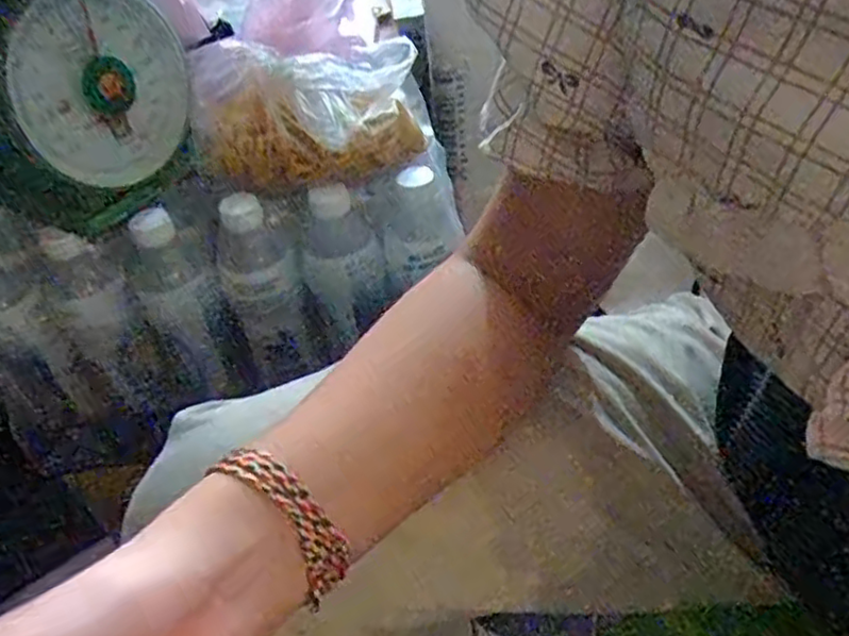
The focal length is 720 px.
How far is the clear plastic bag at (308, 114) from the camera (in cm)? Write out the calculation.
Opposite edges: (191, 126), (422, 126)
Actual size ≈ 16.9 cm
Apparent size = 422 − 191 = 231 px
Depth = focal length × actual size ÷ apparent size = 720 × 16.9 ÷ 231 = 52.7 cm
